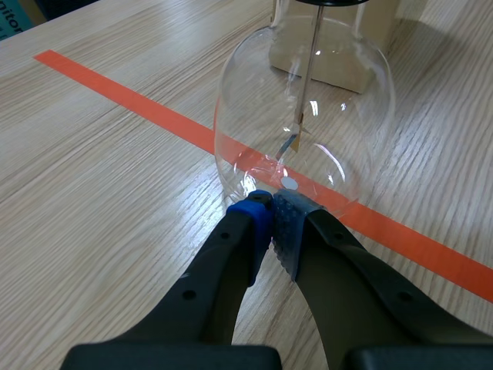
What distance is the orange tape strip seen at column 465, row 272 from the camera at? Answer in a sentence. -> That's 164 mm.
